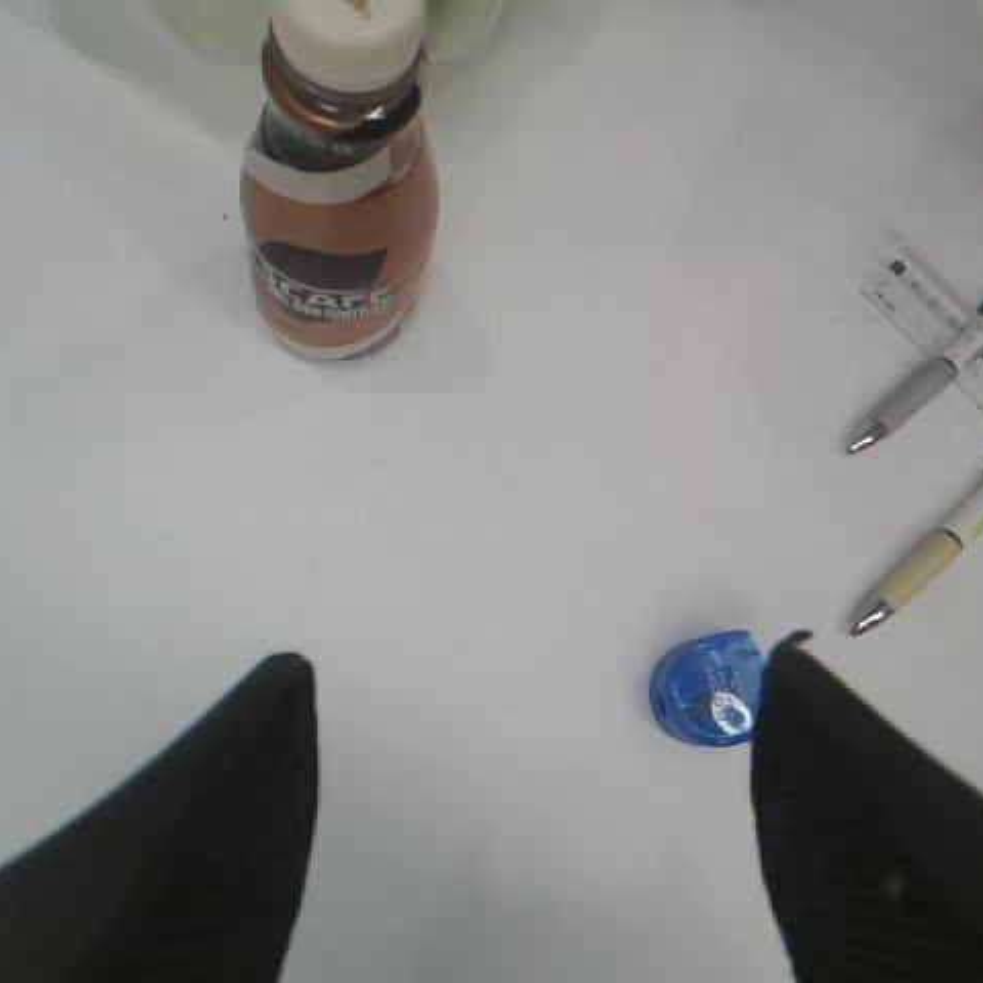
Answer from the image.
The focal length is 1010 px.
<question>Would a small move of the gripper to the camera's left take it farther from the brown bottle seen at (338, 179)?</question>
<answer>no</answer>
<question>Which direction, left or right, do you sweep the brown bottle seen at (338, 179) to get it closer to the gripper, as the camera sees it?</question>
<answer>right</answer>
